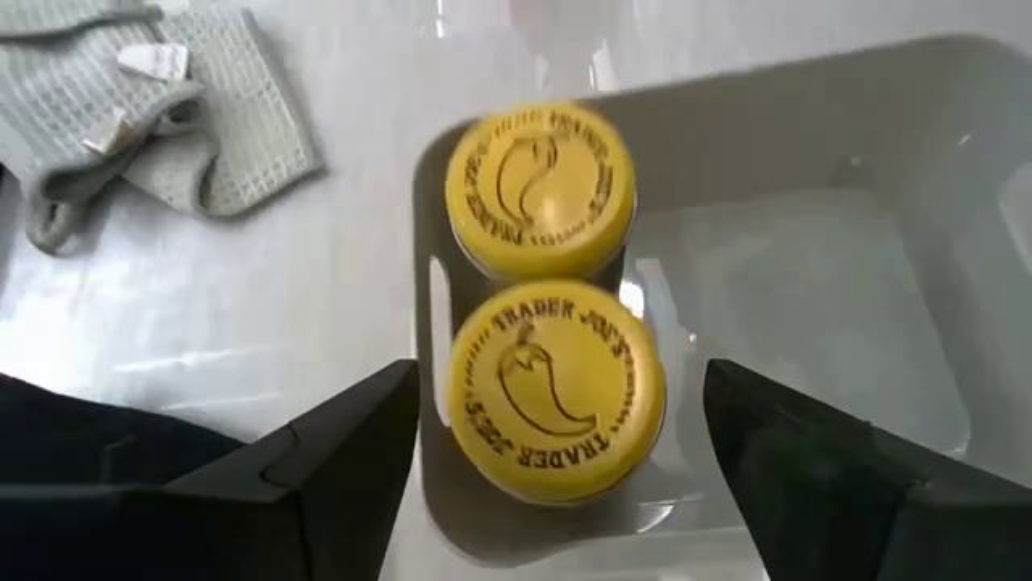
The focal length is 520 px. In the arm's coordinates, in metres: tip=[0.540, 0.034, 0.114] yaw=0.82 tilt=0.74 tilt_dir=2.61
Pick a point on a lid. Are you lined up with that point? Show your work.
Lid: at (557, 392)
Spot straight below the gripper: (569, 388)
Error right in the image ≈ -0.002 m
Error up in the image ≈ -0.001 m
Image right, in the arm's axes = (cos(yaw), sin(yaw)) = (cos(0.82), sin(0.82)) = (0.682, 0.731)
Image up, in the arm's axes = (-sin(yaw), cos(yaw)) = (-0.731, 0.682)
Move = error right × image right + error up × image up = -0.002 × (0.682, 0.731) + (-0.001) × (-0.731, 0.682) = (-0.001, -0.002) m
Target = tip + move = (0.540, 0.034) + (-0.001, -0.002) = (0.539, 0.032) m
Length of the move = √((-0.001)² + (-0.002)²) = 0.002 m
Lined up (within 0.02 m)? 0.002 < 0.02, so yes
